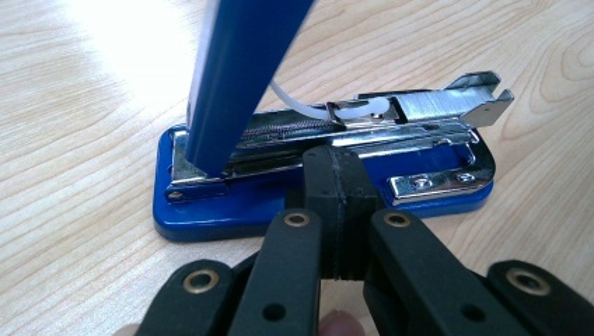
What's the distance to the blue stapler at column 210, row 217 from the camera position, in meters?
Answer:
Maybe 0.101 m.
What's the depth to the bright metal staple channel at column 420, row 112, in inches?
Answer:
Roughly 4.3 in.
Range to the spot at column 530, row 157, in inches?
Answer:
It's about 5.5 in away.
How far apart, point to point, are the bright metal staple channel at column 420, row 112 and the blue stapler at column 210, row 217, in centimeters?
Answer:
8.2 cm
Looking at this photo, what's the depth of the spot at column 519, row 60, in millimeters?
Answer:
The spot at column 519, row 60 sits about 181 mm away.
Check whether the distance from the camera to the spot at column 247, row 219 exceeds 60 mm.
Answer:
Yes
